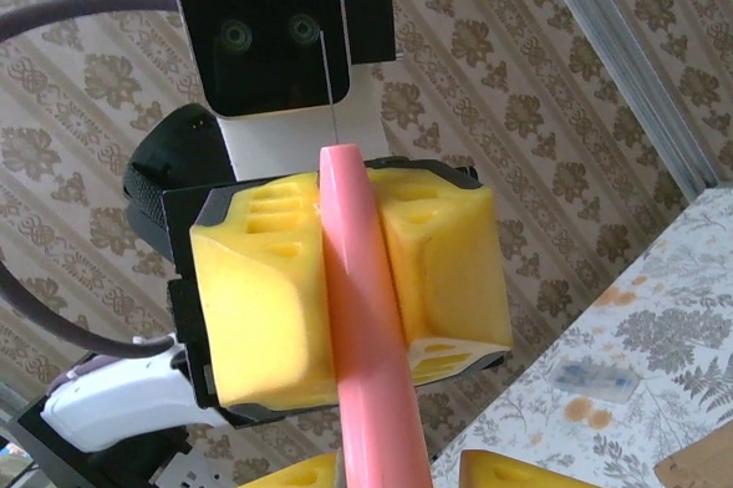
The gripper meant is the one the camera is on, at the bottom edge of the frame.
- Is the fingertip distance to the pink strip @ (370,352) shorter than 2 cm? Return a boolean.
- false
